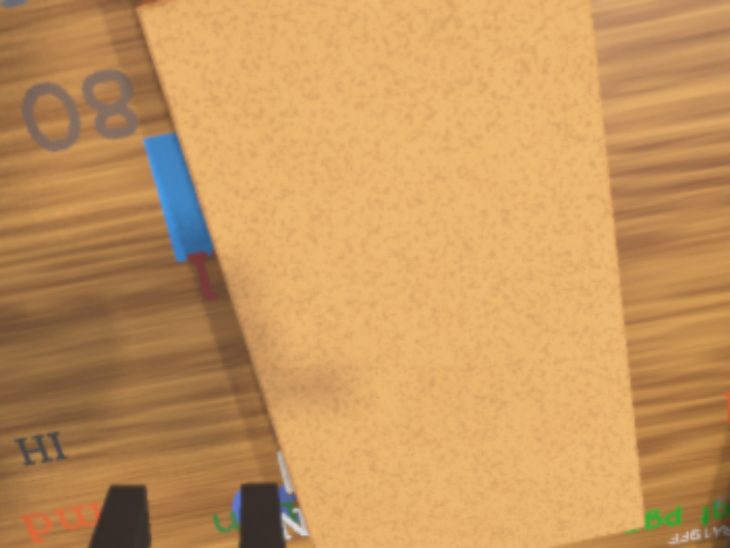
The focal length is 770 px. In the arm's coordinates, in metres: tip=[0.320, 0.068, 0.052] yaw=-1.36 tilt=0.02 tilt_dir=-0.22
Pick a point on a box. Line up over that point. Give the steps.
Box: at (417, 229)
Going straight down, the gripper lands at: (217, 272)
Offset right in the image ≈ 0.041 m
Offset up in the image ≈ 0.020 m
Image right, in the arm's axes = (cos(yaw), sin(yaw)) = (cos(-1.36), sin(-1.36)) = (0.209, -0.978)
Image up, in the arm's axes = (-sin(yaw), cos(yaw)) = (0.978, 0.209)
Move = offset right * image right + offset up * image up = 0.041 * (0.209, -0.978) + 0.020 * (0.978, 0.209) = (0.028, -0.036) m
Target = tip + move = (0.320, 0.068) + (0.028, -0.036) = (0.348, 0.032) m
Length of the move = sqrt(0.028^2 + (-0.036)^2) = 0.046 m
Lined up already (within 0.02 m)? 0.046 >= 0.02, so no
